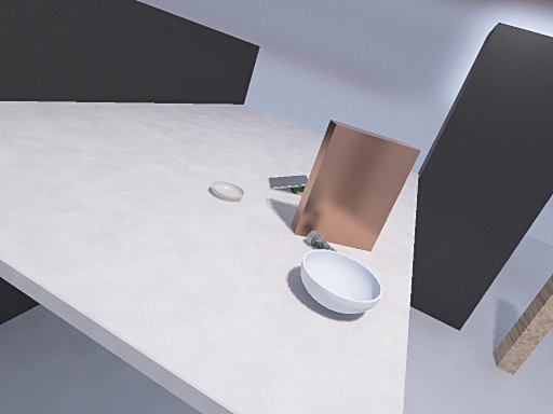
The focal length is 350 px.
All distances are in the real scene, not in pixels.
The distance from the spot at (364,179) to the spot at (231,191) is 12 inches.
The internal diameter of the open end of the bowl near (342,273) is 5 inches.
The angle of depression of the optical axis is 22 degrees.
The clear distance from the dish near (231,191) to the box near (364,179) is 5 inches.
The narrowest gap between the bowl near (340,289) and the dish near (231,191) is 10 inches.
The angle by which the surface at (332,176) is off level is 90 degrees.
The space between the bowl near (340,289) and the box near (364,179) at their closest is 5 inches.
